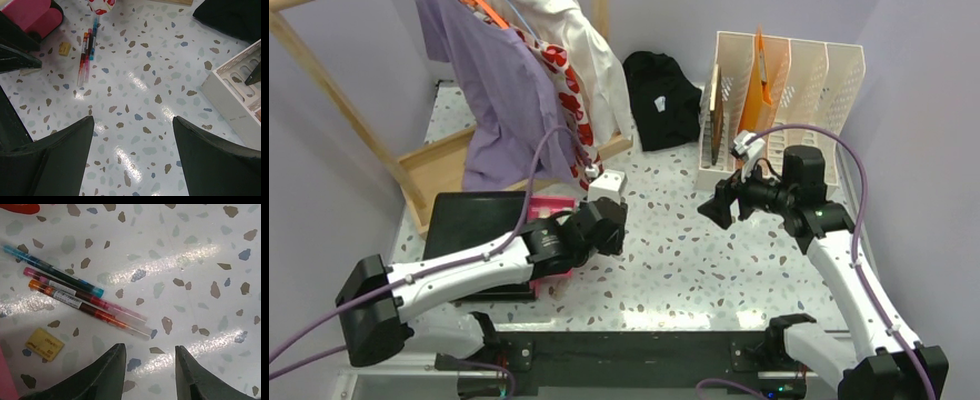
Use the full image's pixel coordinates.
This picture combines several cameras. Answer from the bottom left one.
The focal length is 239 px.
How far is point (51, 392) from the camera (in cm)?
7.6
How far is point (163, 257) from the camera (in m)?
0.280
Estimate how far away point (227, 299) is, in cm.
29.2
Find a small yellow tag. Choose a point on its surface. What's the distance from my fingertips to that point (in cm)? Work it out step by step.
Where the fingertips would meet: pixel (149, 350), depth ≈ 14.8 cm
Small yellow tag: pixel (45, 343), depth ≈ 24.8 cm
Forward = object depth - fingertip depth = 24.8 - 14.8 = 10.0 cm
Right of the fingertips ≈ -11.5 cm
Down from the fingertips ≈ 1.0 cm
Distance = √(forward² + right² + down²) = √(10.0² + (-11.5)² + 1.0²) = 15.3 cm
